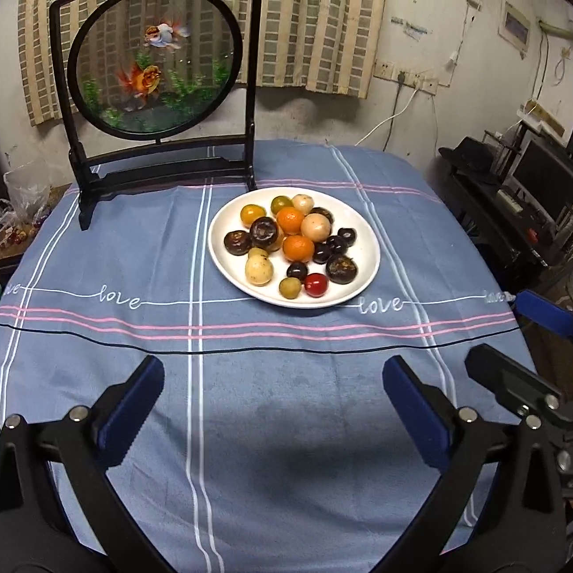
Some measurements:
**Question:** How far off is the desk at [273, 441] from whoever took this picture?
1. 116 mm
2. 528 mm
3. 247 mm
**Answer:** 3

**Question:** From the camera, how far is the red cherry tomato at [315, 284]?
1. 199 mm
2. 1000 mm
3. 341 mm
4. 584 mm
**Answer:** 3

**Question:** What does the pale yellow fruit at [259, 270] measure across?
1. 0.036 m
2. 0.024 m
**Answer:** 1

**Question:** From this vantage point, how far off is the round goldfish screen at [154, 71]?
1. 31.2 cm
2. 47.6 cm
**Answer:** 1

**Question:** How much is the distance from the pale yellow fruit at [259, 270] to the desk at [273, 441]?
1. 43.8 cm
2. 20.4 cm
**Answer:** 2

